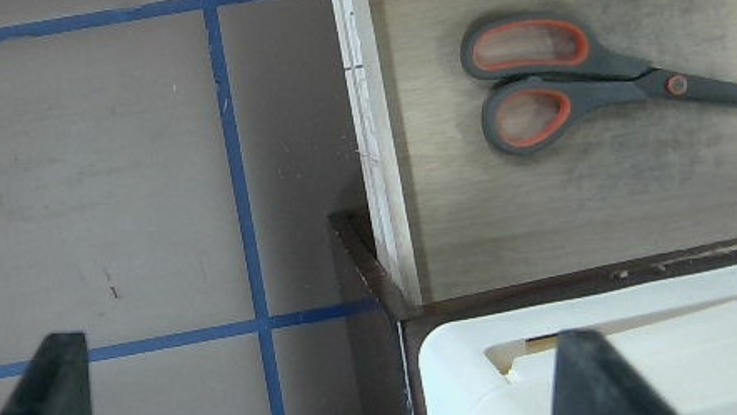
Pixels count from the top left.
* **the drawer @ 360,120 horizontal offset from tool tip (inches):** right by 1.3
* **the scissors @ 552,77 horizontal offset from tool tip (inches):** right by 5.5
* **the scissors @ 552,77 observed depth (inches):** 16.8
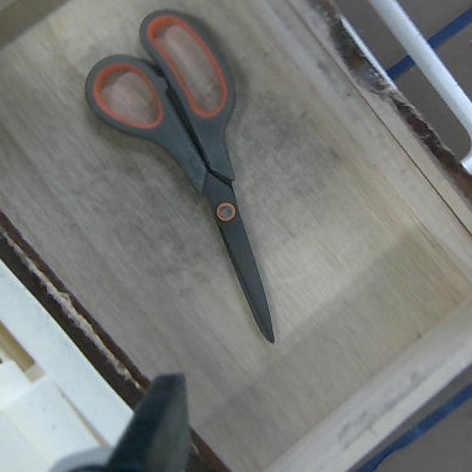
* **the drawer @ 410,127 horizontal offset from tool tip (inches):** right by 1.3
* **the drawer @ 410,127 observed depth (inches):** 10.9
